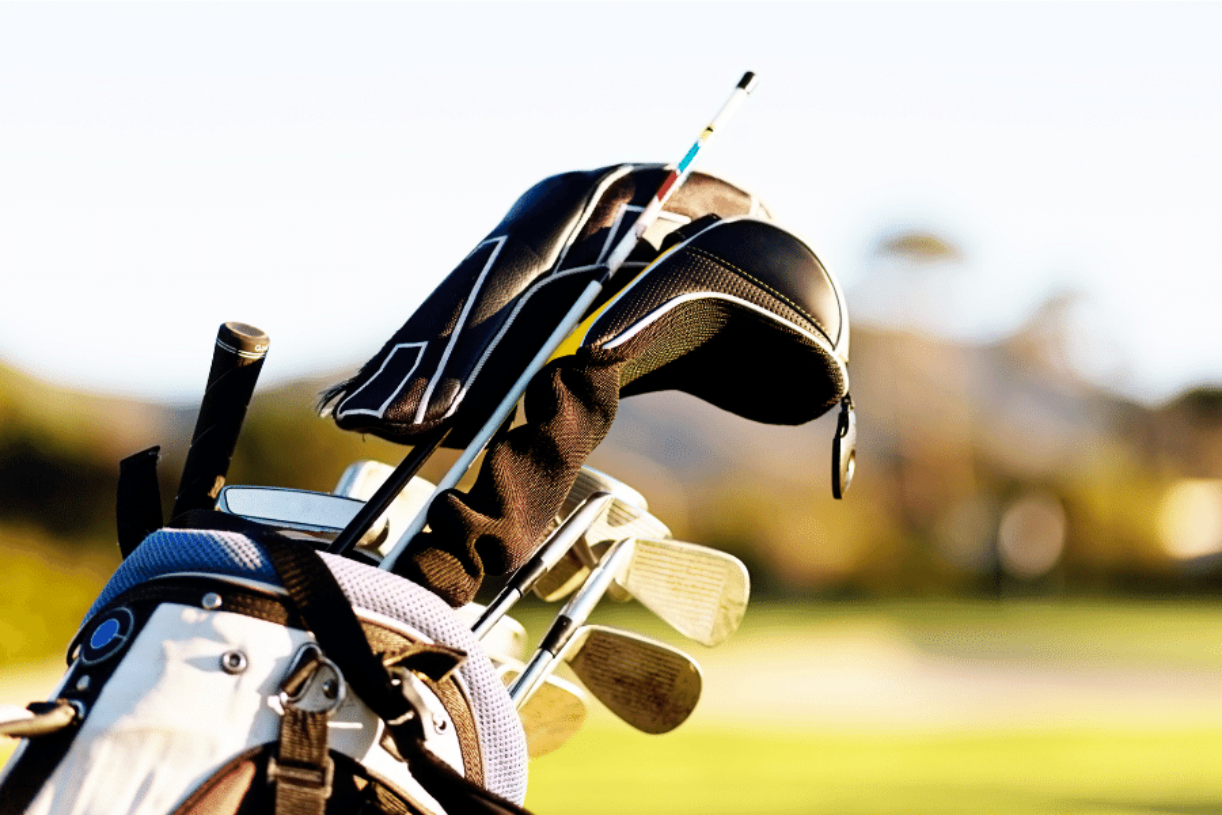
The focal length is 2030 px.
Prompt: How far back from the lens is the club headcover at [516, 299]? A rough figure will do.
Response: Somewhere near 45 inches.

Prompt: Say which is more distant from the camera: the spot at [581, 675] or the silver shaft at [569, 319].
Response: Probably the spot at [581, 675].

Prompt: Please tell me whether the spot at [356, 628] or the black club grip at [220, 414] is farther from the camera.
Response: The black club grip at [220, 414] is more distant.

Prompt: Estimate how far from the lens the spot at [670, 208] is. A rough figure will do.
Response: 48 inches, roughly.

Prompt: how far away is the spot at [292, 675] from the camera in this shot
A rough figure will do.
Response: Depth: 37 inches.

